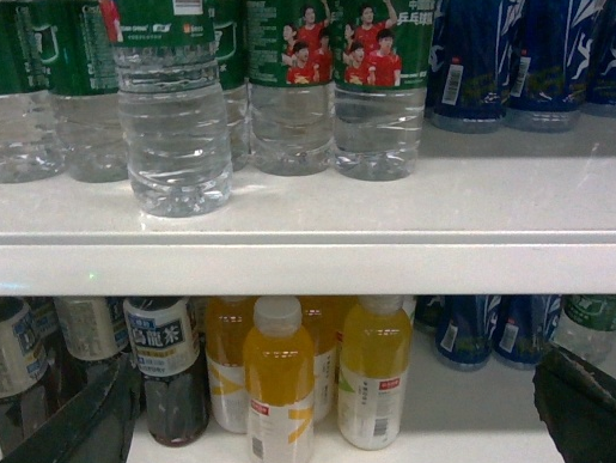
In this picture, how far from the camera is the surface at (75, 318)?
43.1 centimetres
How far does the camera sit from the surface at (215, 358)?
45.2 centimetres
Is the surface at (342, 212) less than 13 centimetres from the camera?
no
